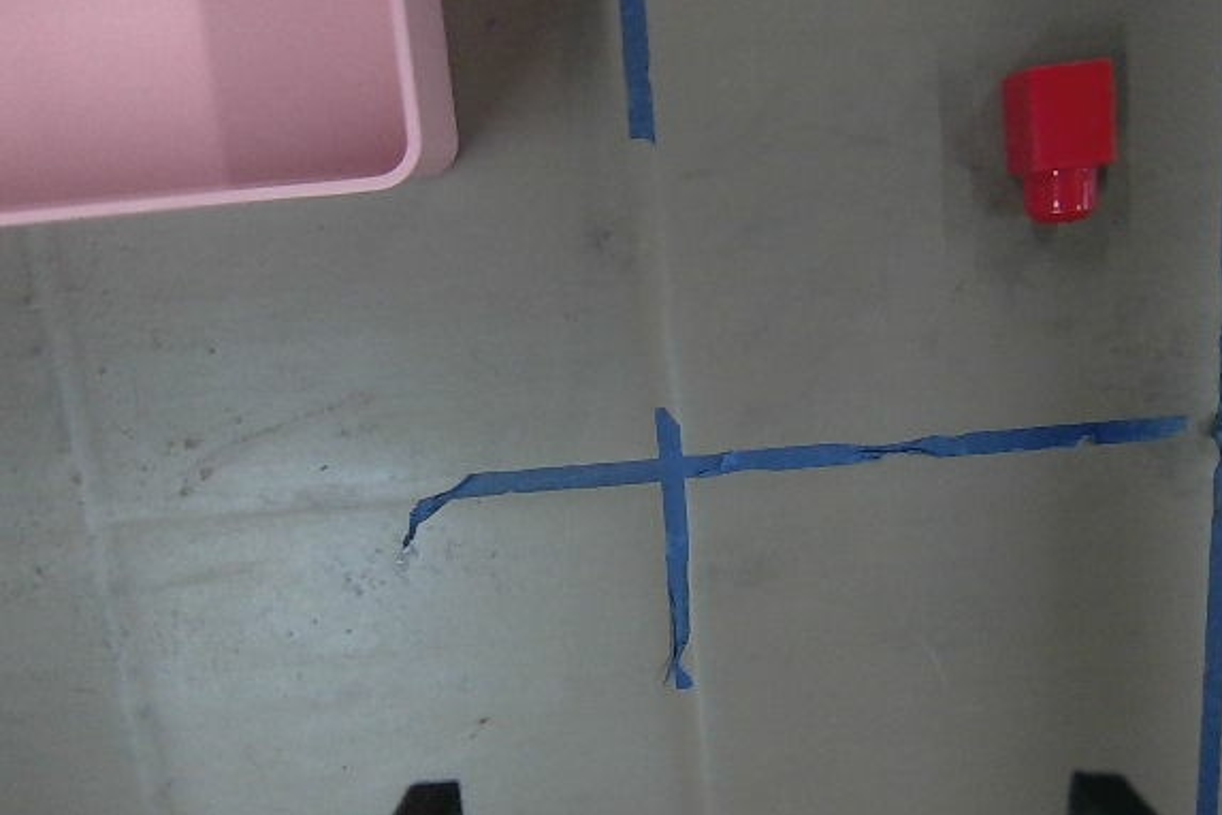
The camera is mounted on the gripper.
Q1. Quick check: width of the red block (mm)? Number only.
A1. 38

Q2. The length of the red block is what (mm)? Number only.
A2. 56

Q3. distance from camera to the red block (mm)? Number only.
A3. 363

